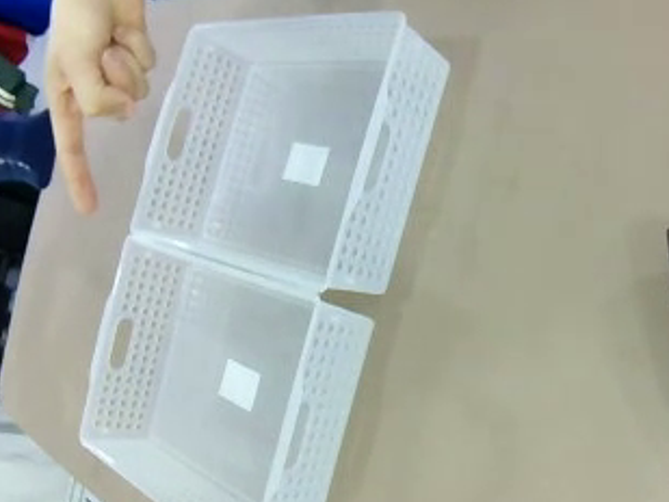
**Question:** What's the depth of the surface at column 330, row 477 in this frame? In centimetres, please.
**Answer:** 60.8 centimetres

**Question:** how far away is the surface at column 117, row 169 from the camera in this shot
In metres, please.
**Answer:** 0.955 metres

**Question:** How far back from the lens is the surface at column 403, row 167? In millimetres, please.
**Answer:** 594 millimetres

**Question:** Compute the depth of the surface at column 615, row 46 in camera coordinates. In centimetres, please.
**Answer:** 51.3 centimetres

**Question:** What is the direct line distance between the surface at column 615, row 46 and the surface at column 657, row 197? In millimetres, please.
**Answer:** 119 millimetres

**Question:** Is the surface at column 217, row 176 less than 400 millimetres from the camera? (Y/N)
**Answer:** N

